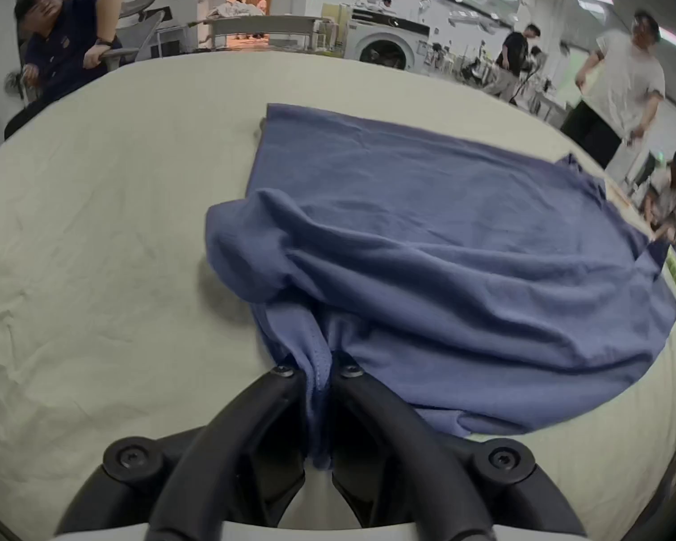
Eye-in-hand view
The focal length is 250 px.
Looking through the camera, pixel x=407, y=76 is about 57 cm away.
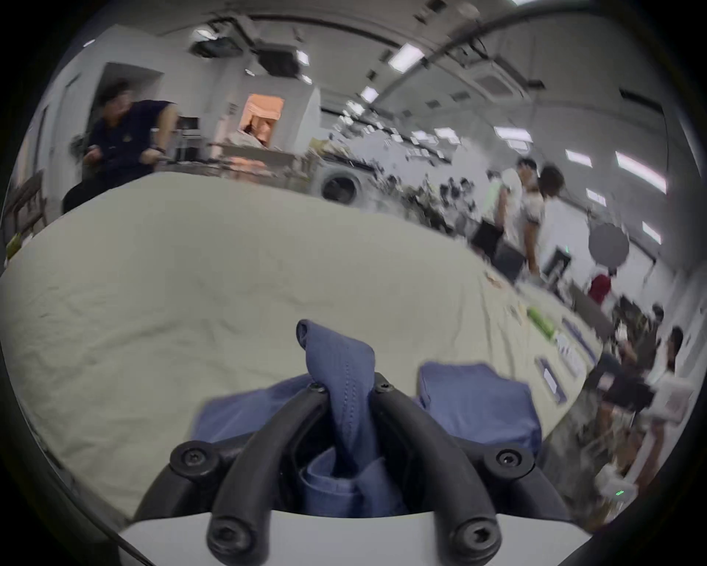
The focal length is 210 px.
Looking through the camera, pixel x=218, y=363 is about 19 cm away.
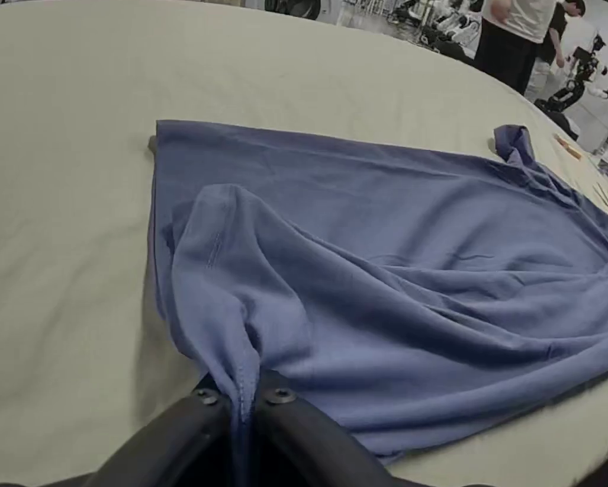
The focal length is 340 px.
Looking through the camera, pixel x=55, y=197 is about 19 cm away.
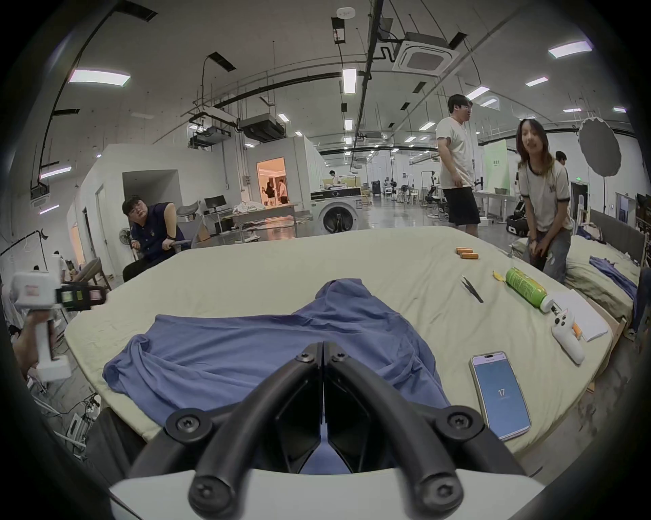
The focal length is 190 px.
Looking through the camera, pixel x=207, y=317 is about 43 cm away.
